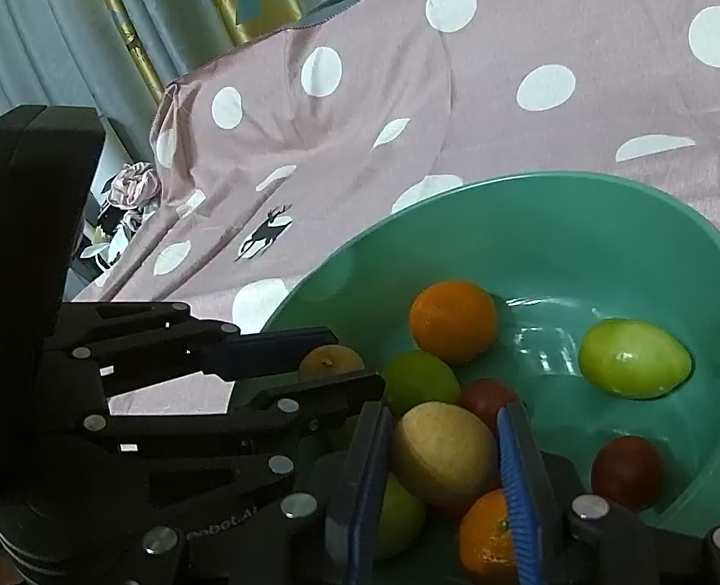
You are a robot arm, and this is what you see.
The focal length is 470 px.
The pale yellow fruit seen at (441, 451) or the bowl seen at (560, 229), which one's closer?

The pale yellow fruit.

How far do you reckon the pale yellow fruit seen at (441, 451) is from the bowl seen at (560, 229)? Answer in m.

0.153 meters.

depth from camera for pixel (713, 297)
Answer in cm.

13.4 centimeters.

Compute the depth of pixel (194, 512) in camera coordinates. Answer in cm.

10.0 centimeters.

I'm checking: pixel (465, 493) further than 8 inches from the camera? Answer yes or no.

No.

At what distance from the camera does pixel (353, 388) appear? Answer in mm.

168 millimeters.

